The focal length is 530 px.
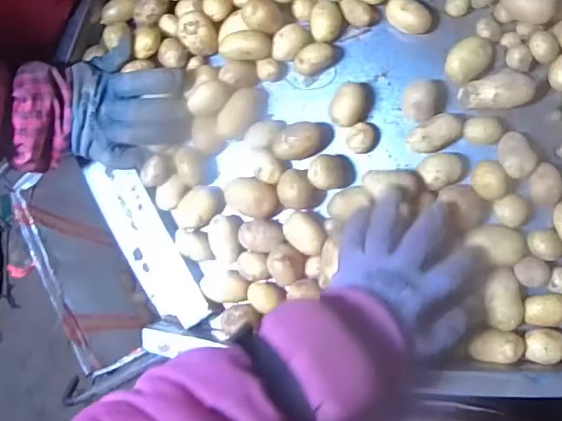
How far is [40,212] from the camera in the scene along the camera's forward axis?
0.762 meters

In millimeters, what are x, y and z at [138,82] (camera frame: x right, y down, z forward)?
(-150, -124, 511)

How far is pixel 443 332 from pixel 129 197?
345mm

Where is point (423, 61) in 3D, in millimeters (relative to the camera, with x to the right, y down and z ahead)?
(142, -152, 504)

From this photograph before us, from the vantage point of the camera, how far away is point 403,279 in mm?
399

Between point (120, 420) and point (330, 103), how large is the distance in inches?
14.08

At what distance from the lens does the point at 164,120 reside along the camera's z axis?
530 mm

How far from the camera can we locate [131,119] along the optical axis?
52.3 centimetres

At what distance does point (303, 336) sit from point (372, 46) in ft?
1.048

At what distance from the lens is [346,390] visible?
33.4cm

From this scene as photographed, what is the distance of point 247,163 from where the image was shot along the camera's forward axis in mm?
528

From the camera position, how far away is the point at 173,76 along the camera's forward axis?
506mm

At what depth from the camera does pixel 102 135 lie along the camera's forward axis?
519 mm

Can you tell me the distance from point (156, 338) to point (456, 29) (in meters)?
0.439

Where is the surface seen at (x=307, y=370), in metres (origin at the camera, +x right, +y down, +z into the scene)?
(0.013, 0.104, 0.331)

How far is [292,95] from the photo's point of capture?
537 mm
